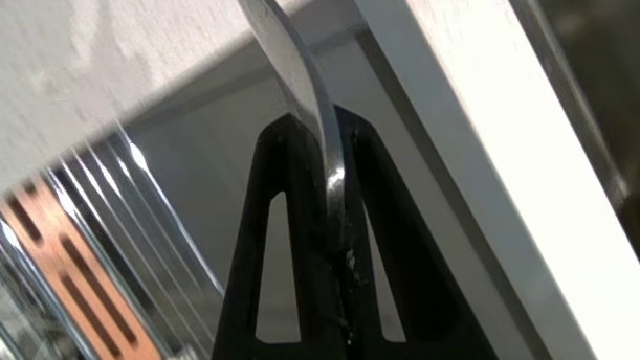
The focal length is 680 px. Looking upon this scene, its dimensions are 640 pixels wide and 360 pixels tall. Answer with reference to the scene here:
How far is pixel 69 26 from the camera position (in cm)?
29.6

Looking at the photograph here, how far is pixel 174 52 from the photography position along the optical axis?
329mm

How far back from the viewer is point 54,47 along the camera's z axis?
29.0 cm

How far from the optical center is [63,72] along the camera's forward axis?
0.952 ft

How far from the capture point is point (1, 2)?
0.278 meters

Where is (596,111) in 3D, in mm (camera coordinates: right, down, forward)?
(359, -91, 928)

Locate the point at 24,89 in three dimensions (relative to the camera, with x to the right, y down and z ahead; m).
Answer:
(-0.125, -0.038, 0.278)

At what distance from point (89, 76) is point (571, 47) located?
0.740 m

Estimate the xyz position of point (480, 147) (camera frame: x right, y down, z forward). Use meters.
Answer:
(0.107, -0.023, 0.476)

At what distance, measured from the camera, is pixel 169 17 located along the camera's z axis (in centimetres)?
32.9

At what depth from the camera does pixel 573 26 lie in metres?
0.879

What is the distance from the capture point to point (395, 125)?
1.715ft

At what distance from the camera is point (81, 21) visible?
0.299 metres
